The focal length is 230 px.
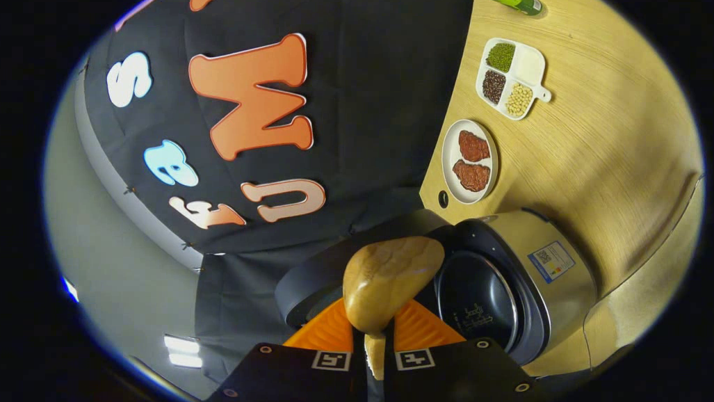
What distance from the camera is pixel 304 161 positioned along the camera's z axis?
0.665 metres

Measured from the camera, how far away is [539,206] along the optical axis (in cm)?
29.1

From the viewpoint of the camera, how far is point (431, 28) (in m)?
0.349

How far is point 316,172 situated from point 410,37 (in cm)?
53.3

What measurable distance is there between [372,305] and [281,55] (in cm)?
54.7

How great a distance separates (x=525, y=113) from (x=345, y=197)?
67.8 cm

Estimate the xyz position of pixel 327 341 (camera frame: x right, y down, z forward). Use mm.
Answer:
(-15, 73, 82)

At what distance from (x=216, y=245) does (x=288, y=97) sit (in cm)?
95.1

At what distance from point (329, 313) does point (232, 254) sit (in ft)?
3.920

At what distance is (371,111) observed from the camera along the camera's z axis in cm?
55.5

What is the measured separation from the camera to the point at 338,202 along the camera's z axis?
2.796ft

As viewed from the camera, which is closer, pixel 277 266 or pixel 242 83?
pixel 242 83

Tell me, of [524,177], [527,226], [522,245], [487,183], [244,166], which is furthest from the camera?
[244,166]

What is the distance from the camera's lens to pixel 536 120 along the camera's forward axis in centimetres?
25.7

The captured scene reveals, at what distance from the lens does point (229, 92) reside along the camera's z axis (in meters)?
0.429

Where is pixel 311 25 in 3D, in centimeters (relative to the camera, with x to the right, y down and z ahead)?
(-10.8, -42.9, 33.0)

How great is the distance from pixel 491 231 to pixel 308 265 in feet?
0.626

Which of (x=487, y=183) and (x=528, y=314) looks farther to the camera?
(x=487, y=183)

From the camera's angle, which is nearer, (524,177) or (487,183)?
(524,177)

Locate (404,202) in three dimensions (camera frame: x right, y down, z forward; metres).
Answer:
(0.201, 0.006, 0.918)

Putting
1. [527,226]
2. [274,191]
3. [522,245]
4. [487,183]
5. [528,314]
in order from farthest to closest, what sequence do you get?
[274,191], [487,183], [527,226], [522,245], [528,314]

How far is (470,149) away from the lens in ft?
1.507

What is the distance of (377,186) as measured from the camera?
81.8cm
